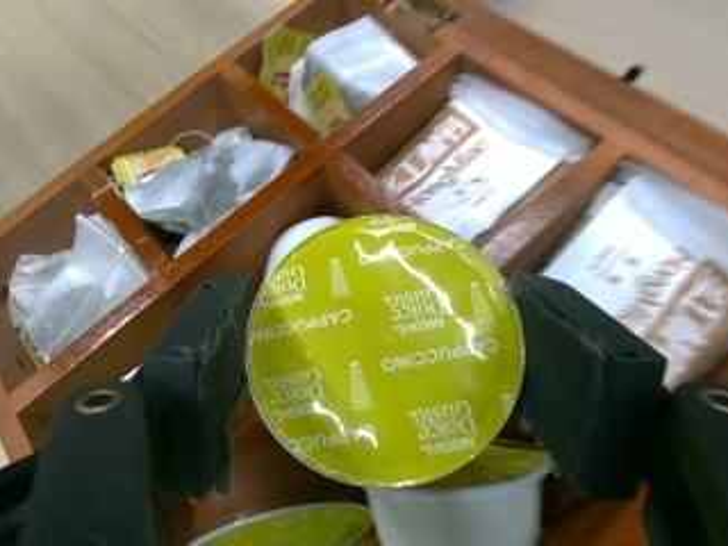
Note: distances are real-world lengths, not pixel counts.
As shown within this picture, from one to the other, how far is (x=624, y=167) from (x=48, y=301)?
191 millimetres

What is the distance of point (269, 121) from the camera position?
0.556ft

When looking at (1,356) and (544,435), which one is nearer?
(544,435)

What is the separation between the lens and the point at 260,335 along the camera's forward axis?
0.09 meters

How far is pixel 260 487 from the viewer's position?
122mm

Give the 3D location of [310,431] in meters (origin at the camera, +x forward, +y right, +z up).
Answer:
(0.084, -0.009, -0.027)

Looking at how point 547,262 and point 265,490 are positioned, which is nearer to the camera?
point 265,490

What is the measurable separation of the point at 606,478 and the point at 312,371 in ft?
0.15

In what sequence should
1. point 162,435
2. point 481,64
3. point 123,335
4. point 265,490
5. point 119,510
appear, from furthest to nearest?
point 481,64
point 123,335
point 265,490
point 162,435
point 119,510

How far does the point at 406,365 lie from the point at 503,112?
0.12m

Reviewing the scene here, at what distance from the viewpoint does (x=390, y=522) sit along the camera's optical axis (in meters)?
0.12

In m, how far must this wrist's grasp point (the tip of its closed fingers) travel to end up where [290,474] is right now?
0.05

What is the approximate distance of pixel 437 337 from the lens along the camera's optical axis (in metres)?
0.09

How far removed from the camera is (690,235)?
14.2 cm

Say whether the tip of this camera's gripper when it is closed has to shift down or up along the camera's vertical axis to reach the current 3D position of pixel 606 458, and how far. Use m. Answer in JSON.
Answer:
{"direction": "down", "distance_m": 0.020}

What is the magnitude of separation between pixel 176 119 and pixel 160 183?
0.120ft

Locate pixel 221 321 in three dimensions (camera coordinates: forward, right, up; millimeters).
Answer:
(81, -24, -8)

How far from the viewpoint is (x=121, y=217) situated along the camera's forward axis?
15.8 centimetres

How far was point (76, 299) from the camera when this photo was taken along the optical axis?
165mm

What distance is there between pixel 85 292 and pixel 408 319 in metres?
0.13

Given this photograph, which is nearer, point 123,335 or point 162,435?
point 162,435

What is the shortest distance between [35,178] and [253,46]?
0.14m

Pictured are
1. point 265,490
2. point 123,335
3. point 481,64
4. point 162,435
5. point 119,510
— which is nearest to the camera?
point 119,510

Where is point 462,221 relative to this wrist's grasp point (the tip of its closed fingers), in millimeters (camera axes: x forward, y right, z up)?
(45, 29, 23)

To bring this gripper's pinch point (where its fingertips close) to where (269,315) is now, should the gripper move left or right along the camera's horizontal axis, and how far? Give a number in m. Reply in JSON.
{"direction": "left", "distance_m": 0.019}

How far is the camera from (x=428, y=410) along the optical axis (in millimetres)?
84

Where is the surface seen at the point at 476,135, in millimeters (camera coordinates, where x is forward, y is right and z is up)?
(172, 38, 47)
